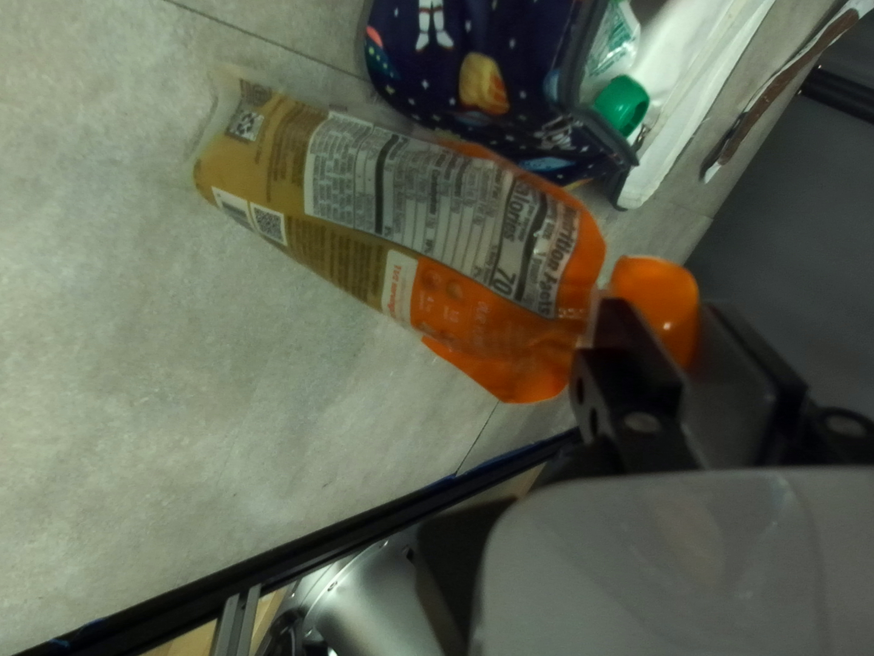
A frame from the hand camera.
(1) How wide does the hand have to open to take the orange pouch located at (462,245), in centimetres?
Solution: approximately 5.4 centimetres
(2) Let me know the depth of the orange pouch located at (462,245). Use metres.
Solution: approximately 0.169 metres
